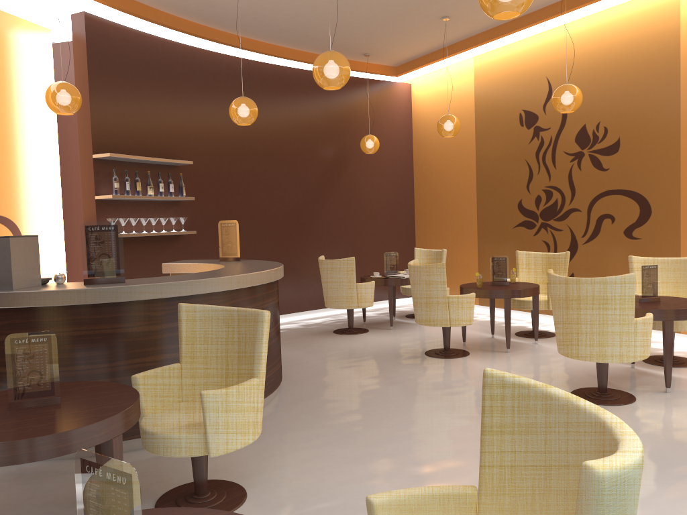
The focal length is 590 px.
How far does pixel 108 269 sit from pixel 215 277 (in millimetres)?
703

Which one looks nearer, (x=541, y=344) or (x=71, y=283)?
(x=71, y=283)

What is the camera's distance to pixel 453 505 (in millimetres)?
1704

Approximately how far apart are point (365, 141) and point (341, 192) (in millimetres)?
949

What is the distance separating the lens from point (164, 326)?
13.0 ft

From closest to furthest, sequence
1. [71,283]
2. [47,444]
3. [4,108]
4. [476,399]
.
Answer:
[47,444], [71,283], [476,399], [4,108]

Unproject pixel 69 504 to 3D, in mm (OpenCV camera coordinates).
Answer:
(-1463, 1320, 3176)

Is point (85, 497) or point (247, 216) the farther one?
point (247, 216)

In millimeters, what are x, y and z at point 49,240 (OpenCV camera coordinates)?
(-3375, -196, 6826)

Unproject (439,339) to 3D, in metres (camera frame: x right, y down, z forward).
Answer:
(1.16, 0.99, 7.18)

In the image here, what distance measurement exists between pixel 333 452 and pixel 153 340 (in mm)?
1382

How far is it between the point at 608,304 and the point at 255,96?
588 cm

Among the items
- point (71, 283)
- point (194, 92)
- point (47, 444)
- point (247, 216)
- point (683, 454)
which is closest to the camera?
point (47, 444)

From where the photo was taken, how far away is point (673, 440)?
3.77 metres

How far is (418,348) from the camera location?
6.73 metres

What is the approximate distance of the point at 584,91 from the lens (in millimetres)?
7388

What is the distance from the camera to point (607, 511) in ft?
3.42

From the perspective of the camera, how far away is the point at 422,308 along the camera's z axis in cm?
618

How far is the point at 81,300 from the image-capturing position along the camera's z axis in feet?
12.1

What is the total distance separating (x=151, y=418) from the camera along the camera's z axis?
3.12m

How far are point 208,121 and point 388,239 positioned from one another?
3.69 meters

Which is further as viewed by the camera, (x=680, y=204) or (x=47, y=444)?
(x=680, y=204)

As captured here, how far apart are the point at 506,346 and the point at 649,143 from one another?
9.20 ft
